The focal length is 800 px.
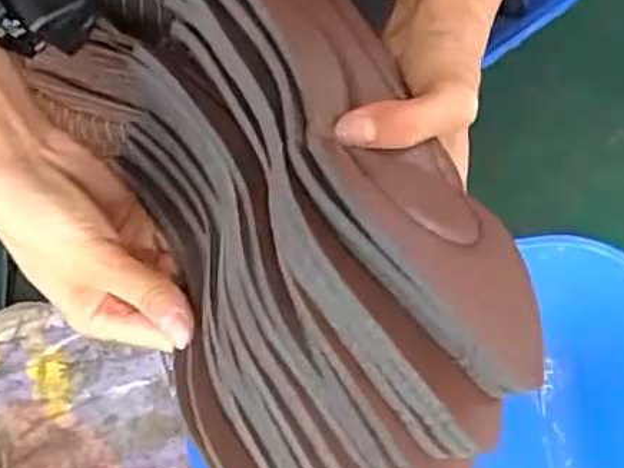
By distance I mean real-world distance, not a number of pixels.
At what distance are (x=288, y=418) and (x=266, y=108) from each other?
0.404ft

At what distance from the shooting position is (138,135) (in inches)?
16.93

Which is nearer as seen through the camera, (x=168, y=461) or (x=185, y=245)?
(x=185, y=245)

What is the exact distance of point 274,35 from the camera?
0.326m

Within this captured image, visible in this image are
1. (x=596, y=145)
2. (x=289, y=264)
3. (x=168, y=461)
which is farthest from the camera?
(x=596, y=145)

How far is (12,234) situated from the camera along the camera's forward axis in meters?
0.358

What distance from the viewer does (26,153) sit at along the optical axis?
0.364 m

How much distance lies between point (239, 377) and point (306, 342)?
4.8 centimetres

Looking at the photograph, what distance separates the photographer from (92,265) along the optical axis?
353 mm

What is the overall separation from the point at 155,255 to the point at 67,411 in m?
0.277

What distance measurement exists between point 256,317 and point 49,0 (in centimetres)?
18.8

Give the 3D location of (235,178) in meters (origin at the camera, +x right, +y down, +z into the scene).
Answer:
(-0.032, -0.024, 0.338)

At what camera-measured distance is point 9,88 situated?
37.4cm

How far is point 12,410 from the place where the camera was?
63.1cm

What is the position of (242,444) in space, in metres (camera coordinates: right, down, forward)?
(-0.028, 0.086, 0.327)

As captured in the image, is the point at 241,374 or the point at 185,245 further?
the point at 185,245

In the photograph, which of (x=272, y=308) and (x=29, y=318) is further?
(x=29, y=318)

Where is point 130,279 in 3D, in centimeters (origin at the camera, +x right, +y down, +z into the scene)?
(-8.1, 2.0, 35.8)

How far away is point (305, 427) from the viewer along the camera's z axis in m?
0.292

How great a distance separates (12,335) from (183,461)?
0.175 metres

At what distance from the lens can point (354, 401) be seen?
272 millimetres

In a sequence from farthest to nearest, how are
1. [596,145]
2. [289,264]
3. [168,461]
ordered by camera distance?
1. [596,145]
2. [168,461]
3. [289,264]

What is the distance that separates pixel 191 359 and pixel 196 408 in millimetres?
22
